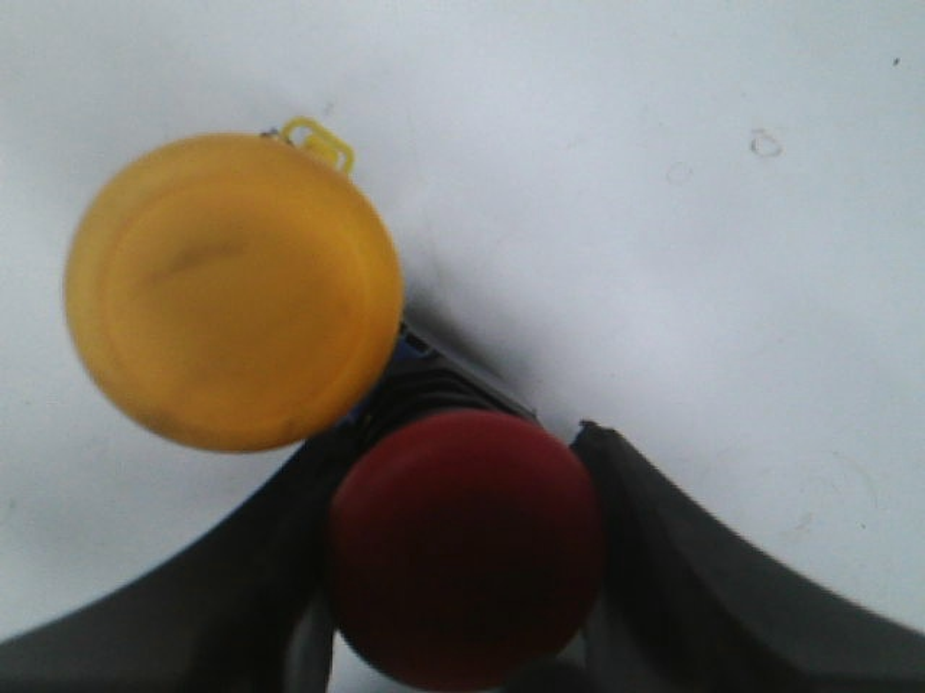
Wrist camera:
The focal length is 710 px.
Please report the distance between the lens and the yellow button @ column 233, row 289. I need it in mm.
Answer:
~81 mm
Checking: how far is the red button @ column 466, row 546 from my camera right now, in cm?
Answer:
~9.4 cm
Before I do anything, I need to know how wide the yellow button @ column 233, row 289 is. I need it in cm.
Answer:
~3.8 cm
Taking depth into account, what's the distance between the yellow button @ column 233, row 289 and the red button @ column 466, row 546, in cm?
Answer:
~4.5 cm
